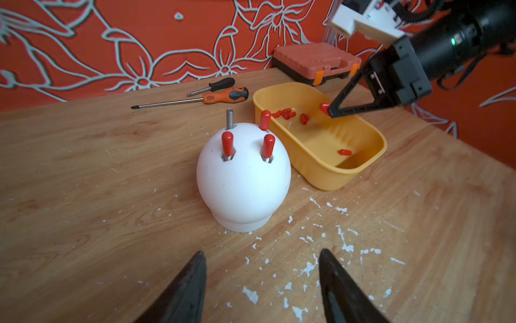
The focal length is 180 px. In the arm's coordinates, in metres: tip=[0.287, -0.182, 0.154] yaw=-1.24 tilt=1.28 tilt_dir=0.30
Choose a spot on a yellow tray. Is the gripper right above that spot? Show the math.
Yellow tray: pixel (314, 141)
Where the gripper would land: (246, 309)
Error right in the picture ~ 0.131 m
Error up in the picture ~ 0.268 m
Picture right, in the arm's axes = (cos(yaw), sin(yaw)) = (cos(-1.24), sin(-1.24)) = (0.325, -0.946)
Picture up, in the arm's axes = (-sin(yaw), cos(yaw)) = (0.946, 0.325)
Move = error right * picture right + error up * picture up = 0.131 * (0.325, -0.946) + 0.268 * (0.946, 0.325) = (0.296, -0.037) m
Target = tip + move = (0.287, -0.182) + (0.296, -0.037) = (0.583, -0.219) m
Length of the move = sqrt(0.296**2 + (-0.037)**2) = 0.298 m
Lined up (within 0.02 m)? 0.298 >= 0.02, so no
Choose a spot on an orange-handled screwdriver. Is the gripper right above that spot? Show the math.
Orange-handled screwdriver: pixel (235, 94)
Where the gripper would land: (246, 309)
Error right in the picture ~ -0.050 m
Error up in the picture ~ 0.377 m
Picture right, in the arm's axes = (cos(yaw), sin(yaw)) = (cos(-1.24), sin(-1.24)) = (0.325, -0.946)
Picture up, in the arm's axes = (-sin(yaw), cos(yaw)) = (0.946, 0.325)
Move = error right * picture right + error up * picture up = -0.050 * (0.325, -0.946) + 0.377 * (0.946, 0.325) = (0.340, 0.170) m
Target = tip + move = (0.287, -0.182) + (0.340, 0.170) = (0.627, -0.012) m
Length of the move = sqrt(0.340**2 + 0.170**2) = 0.380 m
Lined up (within 0.02 m)? 0.380 >= 0.02, so no
